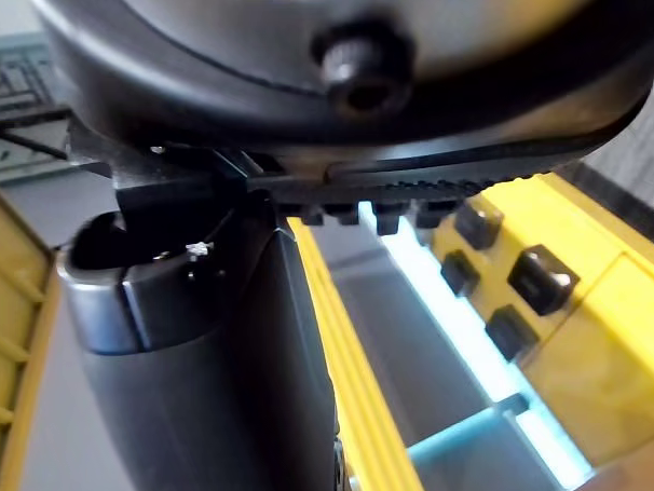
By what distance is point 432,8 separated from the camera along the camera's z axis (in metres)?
0.045

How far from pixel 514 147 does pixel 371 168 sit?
1.08 inches

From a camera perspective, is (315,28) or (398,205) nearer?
(315,28)

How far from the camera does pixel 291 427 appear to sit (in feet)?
0.218

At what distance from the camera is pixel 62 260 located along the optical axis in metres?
0.053

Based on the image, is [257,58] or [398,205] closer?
[257,58]

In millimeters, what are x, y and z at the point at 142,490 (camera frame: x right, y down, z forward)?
(-35, 47, 61)

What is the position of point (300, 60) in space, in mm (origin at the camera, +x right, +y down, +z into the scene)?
(-4, -28, 50)

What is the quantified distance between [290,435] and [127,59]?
72mm

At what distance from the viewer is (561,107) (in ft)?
0.180

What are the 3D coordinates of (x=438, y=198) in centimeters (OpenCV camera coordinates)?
(2.7, -1.1, 7.8)

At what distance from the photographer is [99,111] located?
0.059 metres

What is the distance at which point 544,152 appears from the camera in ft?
0.212

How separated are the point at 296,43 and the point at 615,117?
60 mm

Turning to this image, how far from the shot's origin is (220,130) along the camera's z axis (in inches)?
2.22

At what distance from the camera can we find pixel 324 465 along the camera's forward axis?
0.257ft

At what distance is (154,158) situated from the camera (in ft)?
0.206

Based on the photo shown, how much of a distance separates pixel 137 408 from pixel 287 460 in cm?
3.2

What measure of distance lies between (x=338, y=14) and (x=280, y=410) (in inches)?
2.66

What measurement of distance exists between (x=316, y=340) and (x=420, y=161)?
0.049 metres

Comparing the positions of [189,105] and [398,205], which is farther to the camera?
[398,205]
